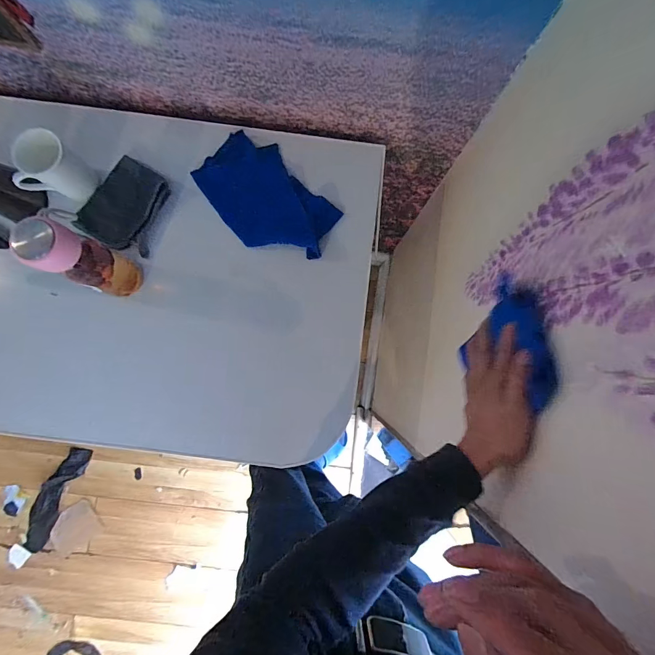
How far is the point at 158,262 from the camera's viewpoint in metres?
0.594

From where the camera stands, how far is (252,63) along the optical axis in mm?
519

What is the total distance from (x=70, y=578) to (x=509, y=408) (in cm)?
150.6

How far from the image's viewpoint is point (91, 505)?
3.908ft

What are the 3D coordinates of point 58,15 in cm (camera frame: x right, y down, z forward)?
(-36.2, -42.0, 47.0)

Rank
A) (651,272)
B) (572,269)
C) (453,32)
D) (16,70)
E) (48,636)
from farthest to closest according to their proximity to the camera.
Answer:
(48,636), (16,70), (453,32), (572,269), (651,272)

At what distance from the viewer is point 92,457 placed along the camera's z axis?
119.0 centimetres

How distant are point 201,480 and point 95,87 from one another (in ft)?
3.716

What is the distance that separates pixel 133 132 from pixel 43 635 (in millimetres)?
1502

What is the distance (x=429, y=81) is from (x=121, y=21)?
0.437 metres

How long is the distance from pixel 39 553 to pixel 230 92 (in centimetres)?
152.7

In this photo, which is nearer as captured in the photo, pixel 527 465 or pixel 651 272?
pixel 651 272

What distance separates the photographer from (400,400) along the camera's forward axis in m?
0.859

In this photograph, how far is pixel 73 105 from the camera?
62.8 cm

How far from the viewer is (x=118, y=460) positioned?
1231 millimetres

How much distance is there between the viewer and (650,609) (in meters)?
0.207

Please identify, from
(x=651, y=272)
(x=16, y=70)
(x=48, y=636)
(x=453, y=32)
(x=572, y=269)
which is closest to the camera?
(x=651, y=272)

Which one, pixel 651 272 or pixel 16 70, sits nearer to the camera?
pixel 651 272

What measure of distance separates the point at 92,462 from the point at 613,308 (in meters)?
1.458

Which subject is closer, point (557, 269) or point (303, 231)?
point (557, 269)

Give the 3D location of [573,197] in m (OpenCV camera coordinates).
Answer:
(0.234, -0.124, 0.332)

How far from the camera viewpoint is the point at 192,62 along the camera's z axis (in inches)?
20.98

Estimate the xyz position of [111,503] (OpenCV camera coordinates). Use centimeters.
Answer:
(-74.0, 60.3, 119.4)
